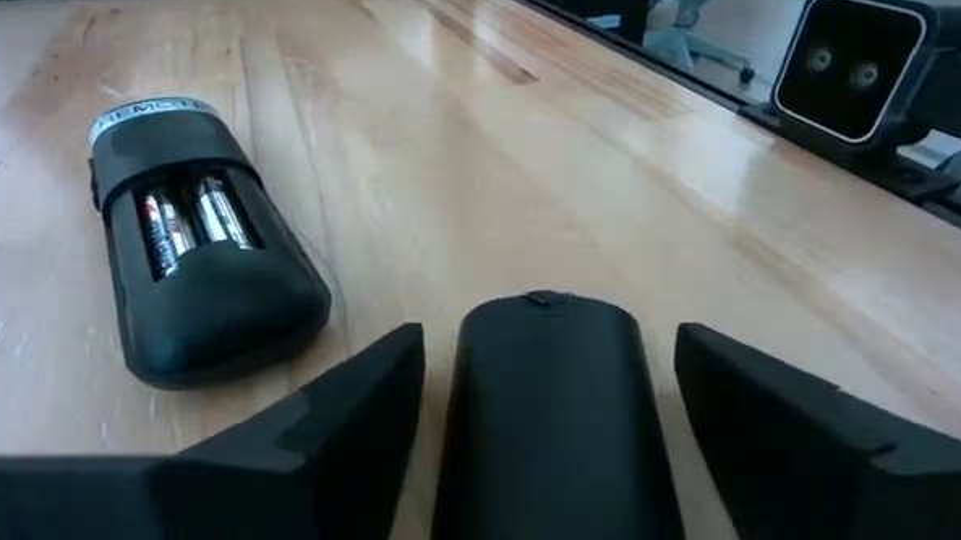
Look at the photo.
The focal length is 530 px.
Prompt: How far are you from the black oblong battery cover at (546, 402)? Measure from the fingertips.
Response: About 2.4 cm.

